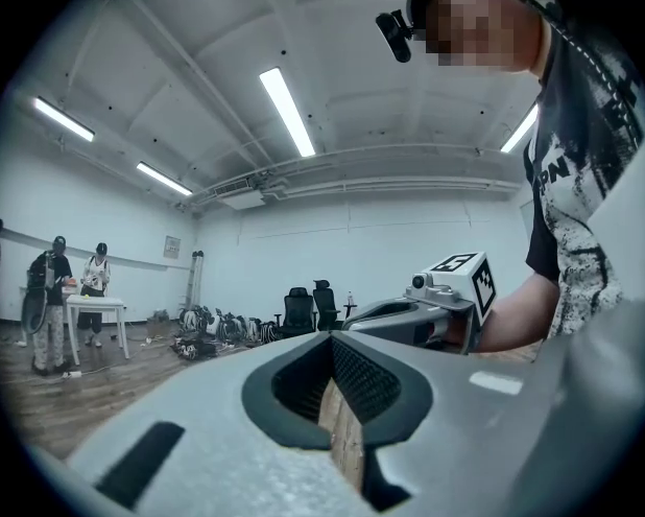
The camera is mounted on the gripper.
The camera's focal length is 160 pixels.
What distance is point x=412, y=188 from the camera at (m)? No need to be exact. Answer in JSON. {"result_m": 2.52}
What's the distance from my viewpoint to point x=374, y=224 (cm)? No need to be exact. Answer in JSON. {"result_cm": 295}
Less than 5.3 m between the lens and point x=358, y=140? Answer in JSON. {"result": true}
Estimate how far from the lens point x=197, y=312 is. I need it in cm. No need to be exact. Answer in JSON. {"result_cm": 306}
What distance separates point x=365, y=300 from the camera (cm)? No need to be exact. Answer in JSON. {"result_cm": 274}
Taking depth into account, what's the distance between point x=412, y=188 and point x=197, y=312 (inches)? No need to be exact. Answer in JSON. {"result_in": 208}
